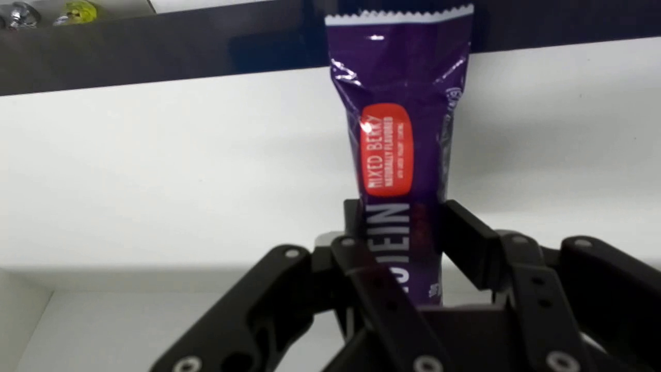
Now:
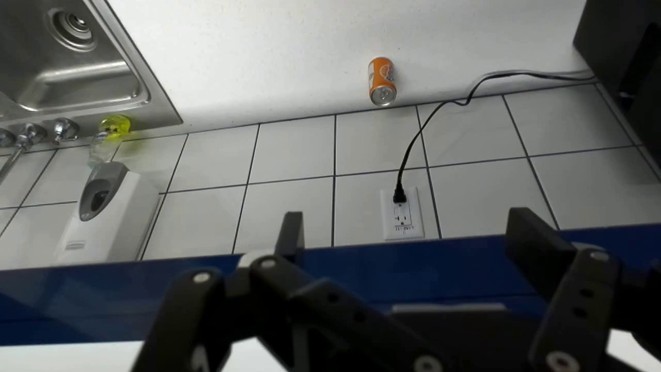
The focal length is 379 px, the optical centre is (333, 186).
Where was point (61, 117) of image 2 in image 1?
[18, 1]
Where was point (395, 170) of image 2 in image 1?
hidden
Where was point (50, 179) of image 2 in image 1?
hidden
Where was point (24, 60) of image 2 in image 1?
out of view
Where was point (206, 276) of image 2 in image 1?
on the gripper
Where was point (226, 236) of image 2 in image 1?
hidden
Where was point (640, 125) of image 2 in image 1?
out of view
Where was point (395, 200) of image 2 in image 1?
hidden
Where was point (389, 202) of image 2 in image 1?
hidden
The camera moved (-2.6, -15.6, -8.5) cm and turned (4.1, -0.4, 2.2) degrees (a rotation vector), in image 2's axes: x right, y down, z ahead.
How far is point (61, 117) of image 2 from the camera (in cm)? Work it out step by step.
Match in image 1: (18, 1)
Lens distortion: small
Corrected for the turn = (18, 1) rotated by (-4.1, 0.4, -2.2) degrees = (26, 46)
Disparity in y = 46 − 117 = -71 px
Pixels from centre = 46 − 186 = -140 px
Depth = (focal length × move down − pixels from centre × move ahead) / disparity = (379 × (-15.6) − (-140) × (-8.5)) / (-71) = (-5912.4 − 1190) / (-71) = -7102.4 / (-71) = 100.0 cm
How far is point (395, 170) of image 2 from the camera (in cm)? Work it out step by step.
Match in image 1: hidden, so can't triangulate
Depth ≈ 78.8 cm
